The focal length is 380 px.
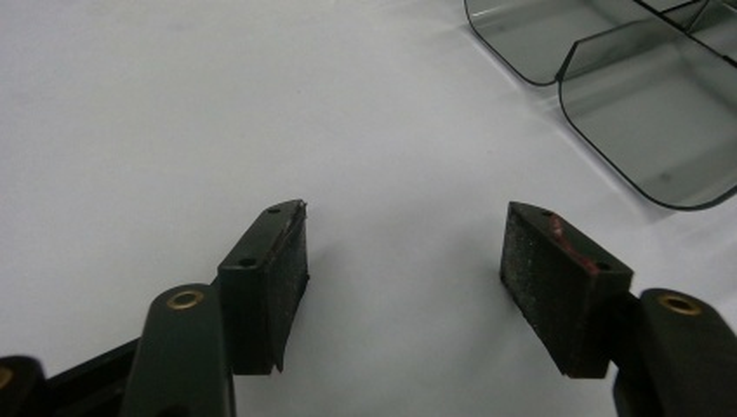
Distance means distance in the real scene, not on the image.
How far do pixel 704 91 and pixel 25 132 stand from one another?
255 mm

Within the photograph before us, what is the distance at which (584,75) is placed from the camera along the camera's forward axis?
142 mm

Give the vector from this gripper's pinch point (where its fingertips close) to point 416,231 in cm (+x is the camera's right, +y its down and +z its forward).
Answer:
(0.5, 0.0, 0.2)

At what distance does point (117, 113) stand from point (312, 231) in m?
0.092

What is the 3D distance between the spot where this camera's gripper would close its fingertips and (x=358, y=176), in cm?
2.6

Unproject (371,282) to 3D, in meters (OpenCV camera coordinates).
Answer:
(0.001, 0.021, 0.108)

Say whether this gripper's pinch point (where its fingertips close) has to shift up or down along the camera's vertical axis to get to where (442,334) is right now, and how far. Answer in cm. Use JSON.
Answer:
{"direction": "down", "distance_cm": 2.6}

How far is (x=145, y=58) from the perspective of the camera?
0.518 feet

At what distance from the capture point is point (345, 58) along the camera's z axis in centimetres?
15.7

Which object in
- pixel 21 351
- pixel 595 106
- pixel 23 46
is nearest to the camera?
pixel 21 351

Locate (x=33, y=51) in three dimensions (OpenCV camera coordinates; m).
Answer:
(-0.143, -0.067, 0.160)

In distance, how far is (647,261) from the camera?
0.360ft

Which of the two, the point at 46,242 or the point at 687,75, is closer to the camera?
the point at 46,242

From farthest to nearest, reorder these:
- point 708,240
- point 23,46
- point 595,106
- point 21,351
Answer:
point 23,46 → point 595,106 → point 708,240 → point 21,351

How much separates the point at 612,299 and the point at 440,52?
125 millimetres

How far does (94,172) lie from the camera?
12.8 centimetres

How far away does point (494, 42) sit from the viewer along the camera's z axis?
15.9 cm

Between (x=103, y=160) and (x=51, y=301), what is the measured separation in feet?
0.162

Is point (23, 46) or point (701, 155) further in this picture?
point (23, 46)

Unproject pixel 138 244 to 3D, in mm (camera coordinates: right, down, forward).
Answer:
(-70, 11, 115)

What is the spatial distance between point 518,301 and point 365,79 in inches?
4.05

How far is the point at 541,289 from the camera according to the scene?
0.078 metres

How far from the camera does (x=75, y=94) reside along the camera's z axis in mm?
147

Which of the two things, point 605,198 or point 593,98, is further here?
point 593,98

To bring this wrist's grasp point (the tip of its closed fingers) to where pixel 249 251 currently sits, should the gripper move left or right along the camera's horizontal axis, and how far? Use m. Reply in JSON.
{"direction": "left", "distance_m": 0.032}

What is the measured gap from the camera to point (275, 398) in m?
0.092
